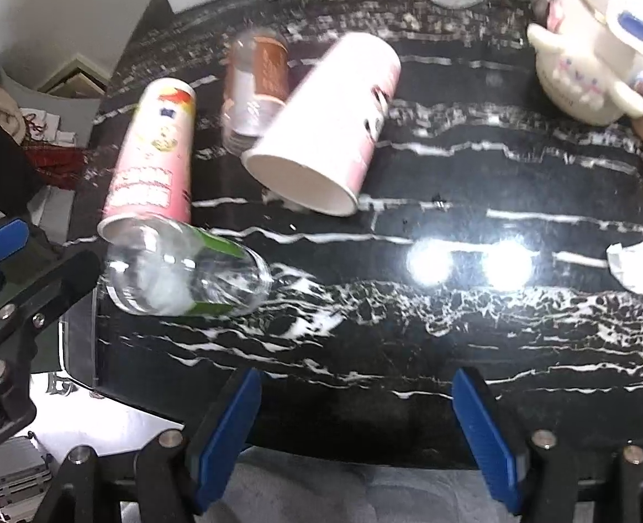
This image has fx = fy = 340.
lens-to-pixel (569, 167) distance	23.0 cm
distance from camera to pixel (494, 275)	23.9 cm
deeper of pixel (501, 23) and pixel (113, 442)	pixel (113, 442)
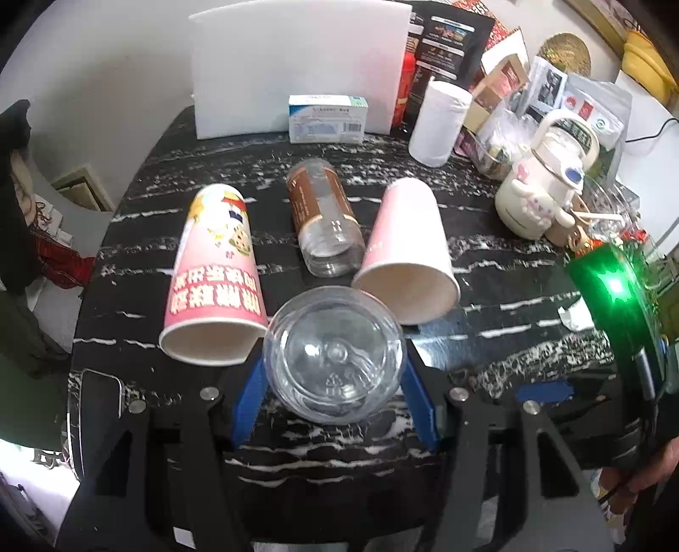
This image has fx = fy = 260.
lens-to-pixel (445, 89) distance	28.7 cm
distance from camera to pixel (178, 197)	31.7 cm
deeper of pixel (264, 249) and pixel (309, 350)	pixel (264, 249)
